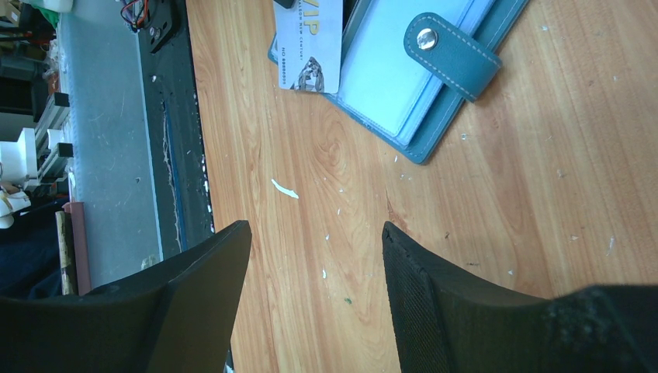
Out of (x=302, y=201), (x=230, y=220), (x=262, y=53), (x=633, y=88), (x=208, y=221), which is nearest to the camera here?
(x=633, y=88)

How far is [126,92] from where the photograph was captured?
47.6 centimetres

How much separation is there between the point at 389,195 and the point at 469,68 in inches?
3.19

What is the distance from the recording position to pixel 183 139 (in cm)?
36.9

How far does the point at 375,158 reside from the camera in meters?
0.20

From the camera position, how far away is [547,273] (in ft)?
0.48

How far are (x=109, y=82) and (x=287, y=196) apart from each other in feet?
1.46

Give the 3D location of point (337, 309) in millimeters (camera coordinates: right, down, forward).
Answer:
(8, 85, 227)

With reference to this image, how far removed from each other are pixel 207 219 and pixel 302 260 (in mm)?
138

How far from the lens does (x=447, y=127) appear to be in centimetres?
17.2

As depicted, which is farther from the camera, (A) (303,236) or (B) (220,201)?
(B) (220,201)

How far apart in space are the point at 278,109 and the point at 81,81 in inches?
23.03

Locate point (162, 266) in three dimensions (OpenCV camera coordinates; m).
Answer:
(-0.046, 0.023, 0.093)

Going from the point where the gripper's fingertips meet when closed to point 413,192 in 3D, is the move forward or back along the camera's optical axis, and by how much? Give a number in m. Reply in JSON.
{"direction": "forward", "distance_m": 0.040}

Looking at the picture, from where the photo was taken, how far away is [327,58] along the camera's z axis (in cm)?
21.2

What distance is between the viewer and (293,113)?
0.827 ft

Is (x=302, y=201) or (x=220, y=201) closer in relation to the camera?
(x=302, y=201)

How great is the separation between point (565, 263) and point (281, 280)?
190mm

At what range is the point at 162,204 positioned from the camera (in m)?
0.40

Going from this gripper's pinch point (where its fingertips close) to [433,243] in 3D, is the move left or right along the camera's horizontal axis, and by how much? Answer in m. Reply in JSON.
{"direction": "right", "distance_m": 0.064}

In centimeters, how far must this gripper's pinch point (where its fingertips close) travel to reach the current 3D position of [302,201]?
9.9

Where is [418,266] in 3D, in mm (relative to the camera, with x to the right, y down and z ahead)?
(25, 22, 92)

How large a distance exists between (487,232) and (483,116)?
0.06 m

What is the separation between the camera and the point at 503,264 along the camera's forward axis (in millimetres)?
158

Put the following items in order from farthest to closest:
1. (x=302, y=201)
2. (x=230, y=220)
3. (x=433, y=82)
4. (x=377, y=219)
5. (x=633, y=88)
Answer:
1. (x=230, y=220)
2. (x=302, y=201)
3. (x=377, y=219)
4. (x=433, y=82)
5. (x=633, y=88)

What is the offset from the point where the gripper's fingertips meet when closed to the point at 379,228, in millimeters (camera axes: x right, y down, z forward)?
(39, 7, 55)

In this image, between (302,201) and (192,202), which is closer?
(302,201)
